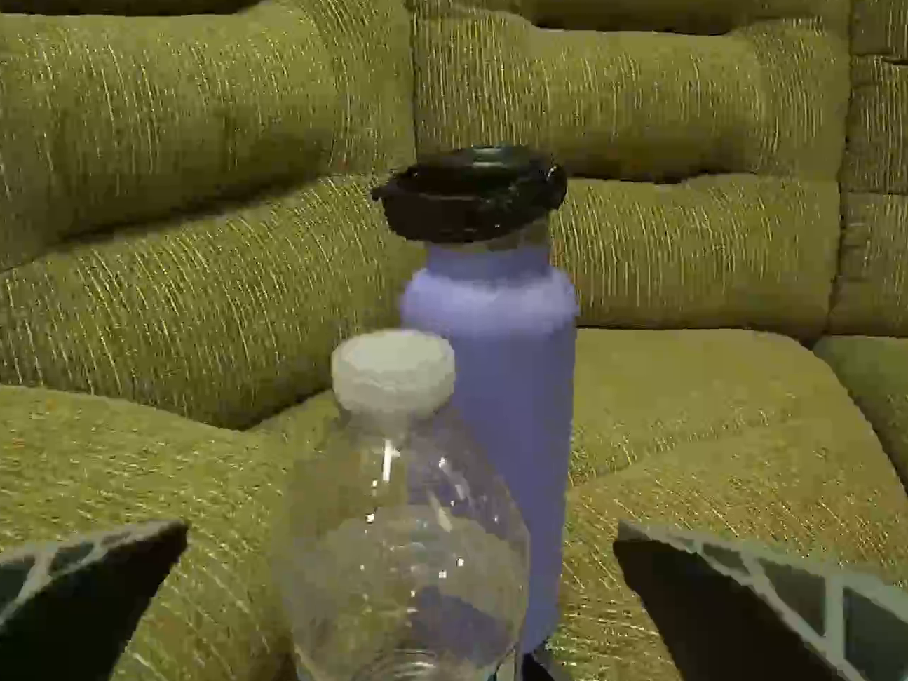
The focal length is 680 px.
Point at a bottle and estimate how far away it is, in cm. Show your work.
Pixel: (402, 574)
Opposite edges: (287, 614), (520, 631)
Apparent size = sqrt((520 - 287)^2 + (631 - 614)^2) = 234 px
True size: about 5.6 cm
Depth = focal length * true size / apparent size = 680 * 5.6 / 234 = 16.3 cm
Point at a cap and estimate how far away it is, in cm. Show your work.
Pixel: (389, 372)
Opposite edges: (331, 373), (455, 373)
Apparent size = 455 - 331 = 124 px
True size: about 2.7 cm
Depth = focal length * true size / apparent size = 680 * 2.7 / 124 = 14.8 cm
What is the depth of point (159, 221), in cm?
64.9
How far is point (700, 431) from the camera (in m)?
0.628
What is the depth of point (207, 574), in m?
0.269
